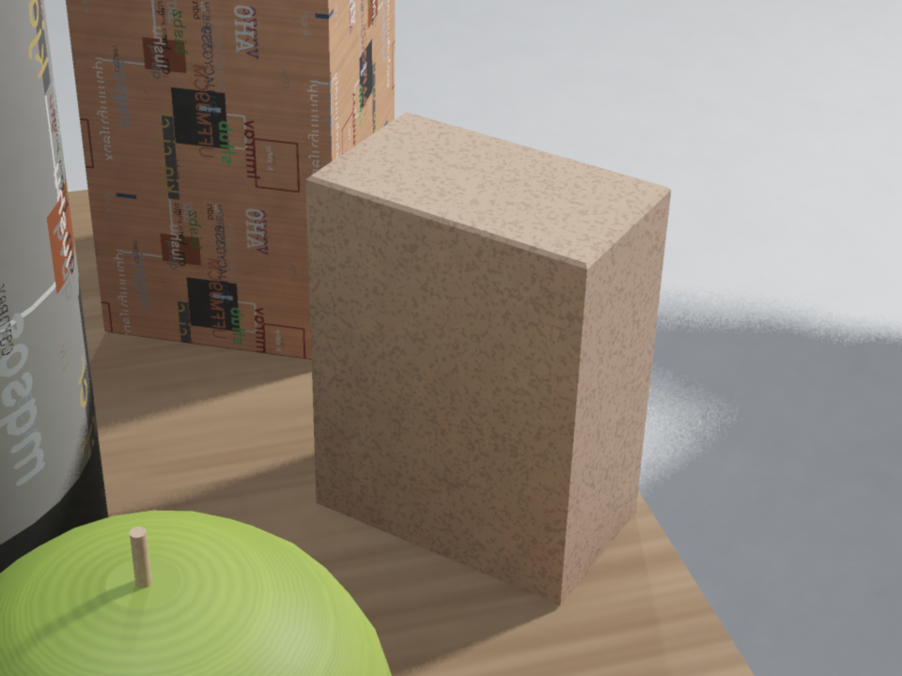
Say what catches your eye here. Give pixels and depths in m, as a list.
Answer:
- box (483, 346): 0.325 m

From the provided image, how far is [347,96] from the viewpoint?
0.399 m

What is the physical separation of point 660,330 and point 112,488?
1.271m

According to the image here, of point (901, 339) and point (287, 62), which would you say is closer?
point (287, 62)

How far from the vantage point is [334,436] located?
0.362 metres

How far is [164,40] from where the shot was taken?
384 mm

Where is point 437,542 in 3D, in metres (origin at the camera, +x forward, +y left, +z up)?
(0.361, 0.003, -0.046)

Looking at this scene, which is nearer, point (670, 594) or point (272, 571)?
point (272, 571)

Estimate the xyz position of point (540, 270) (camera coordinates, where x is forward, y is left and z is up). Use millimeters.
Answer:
(308, -17, 13)

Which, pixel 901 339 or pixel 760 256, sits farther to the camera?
pixel 760 256

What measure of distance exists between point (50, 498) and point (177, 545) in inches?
2.60

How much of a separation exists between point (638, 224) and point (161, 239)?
0.148m

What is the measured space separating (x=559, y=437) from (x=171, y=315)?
5.64 inches

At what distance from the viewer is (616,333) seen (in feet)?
1.073

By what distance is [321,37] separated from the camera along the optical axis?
37.5 centimetres

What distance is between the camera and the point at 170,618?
241mm

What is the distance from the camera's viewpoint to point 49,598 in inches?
9.66

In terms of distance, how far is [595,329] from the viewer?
31.5cm
